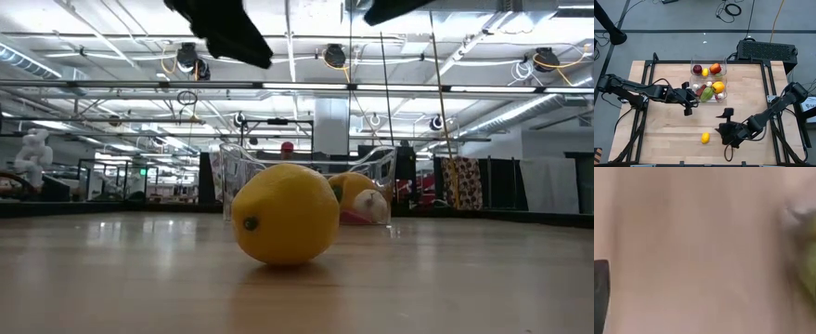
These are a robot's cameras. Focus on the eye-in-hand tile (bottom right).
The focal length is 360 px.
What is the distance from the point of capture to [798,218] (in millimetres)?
379

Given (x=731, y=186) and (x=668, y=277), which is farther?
(x=731, y=186)

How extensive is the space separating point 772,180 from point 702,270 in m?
0.149

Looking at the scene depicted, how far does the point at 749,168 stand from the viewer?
15.51 inches

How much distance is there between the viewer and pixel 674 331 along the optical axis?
0.946 feet

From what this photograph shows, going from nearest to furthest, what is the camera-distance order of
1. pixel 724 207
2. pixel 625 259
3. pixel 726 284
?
pixel 625 259 < pixel 726 284 < pixel 724 207

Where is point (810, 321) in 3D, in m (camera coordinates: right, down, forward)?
(0.100, 0.066, 0.356)

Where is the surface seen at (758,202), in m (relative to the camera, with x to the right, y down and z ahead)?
(0.056, -0.051, 0.381)

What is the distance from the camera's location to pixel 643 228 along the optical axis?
1.008ft

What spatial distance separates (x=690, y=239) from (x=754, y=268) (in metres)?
0.070

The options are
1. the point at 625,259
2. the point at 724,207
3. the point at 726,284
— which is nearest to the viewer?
the point at 625,259

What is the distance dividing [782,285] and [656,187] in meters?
0.153

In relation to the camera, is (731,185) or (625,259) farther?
(731,185)

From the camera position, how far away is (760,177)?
0.397m

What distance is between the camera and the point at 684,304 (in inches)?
11.82

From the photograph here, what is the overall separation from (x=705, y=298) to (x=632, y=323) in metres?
0.068

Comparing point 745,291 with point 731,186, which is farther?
point 731,186

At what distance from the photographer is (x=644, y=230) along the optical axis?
1.007ft

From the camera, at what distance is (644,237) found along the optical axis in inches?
12.00

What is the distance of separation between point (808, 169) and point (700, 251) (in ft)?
0.660

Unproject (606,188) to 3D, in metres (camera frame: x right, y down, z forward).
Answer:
(-0.086, -0.054, 0.304)

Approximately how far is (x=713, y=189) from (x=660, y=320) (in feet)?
0.472

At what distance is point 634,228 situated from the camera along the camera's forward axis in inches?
11.94
